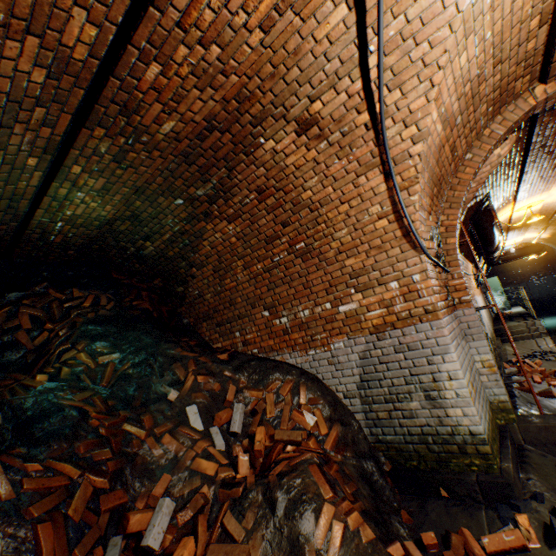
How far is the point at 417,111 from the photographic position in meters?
2.65

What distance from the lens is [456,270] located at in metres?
4.11

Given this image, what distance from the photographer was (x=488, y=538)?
7.98 ft

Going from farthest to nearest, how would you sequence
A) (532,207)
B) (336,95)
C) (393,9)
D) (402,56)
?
1. (532,207)
2. (336,95)
3. (402,56)
4. (393,9)

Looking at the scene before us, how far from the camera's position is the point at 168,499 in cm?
239

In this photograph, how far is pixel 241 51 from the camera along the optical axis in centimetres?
222

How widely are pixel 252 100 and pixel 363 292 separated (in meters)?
2.50

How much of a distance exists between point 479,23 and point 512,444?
452cm

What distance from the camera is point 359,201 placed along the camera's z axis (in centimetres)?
331

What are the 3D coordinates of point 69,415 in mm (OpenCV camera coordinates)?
(-1954, 1288, 2600)

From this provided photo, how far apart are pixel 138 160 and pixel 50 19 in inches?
53.2

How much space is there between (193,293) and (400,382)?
3.79 metres

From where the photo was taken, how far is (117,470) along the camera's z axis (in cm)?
245

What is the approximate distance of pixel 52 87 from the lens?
2.18m

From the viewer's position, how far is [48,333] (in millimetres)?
4039

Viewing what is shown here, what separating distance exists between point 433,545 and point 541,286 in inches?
1021

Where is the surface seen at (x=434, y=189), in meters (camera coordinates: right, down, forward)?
(2.03, -1.14, 3.60)

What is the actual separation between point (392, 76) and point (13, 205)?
14.5ft

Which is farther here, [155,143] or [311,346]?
[311,346]

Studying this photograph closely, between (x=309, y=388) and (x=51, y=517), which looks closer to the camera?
(x=51, y=517)

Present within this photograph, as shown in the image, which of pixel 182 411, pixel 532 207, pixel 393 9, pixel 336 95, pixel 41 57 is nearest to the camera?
pixel 41 57

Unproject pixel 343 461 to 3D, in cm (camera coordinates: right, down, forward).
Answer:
(74, 206, 312)

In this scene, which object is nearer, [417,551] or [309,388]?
[417,551]
